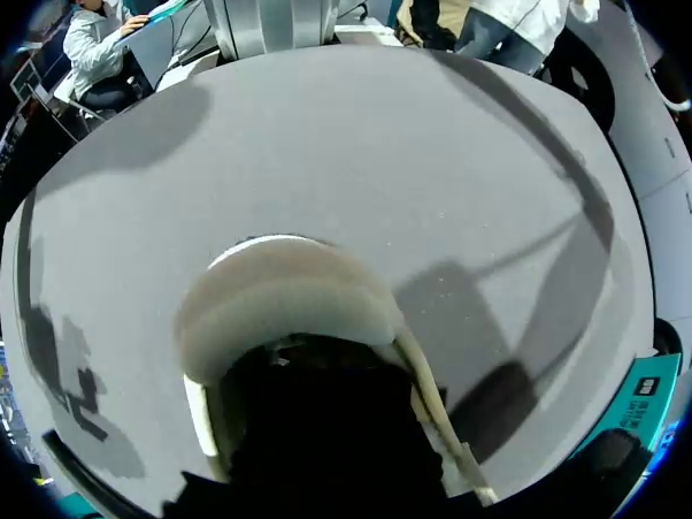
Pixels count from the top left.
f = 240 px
[request] Depth to the spot at pixel (354, 124), please.
[reply] Roughly 18.9 cm.
[request] what is distance of the spot at pixel (425, 114) to the camera
[reply] The depth is 20.2 cm.
[request] The spot at pixel (446, 407) and the spot at pixel (305, 51): which is further from the camera?
[reply] The spot at pixel (305, 51).
[request] How far is the spot at pixel (197, 108) from where the picture was taken?
[reply] About 18.3 cm.
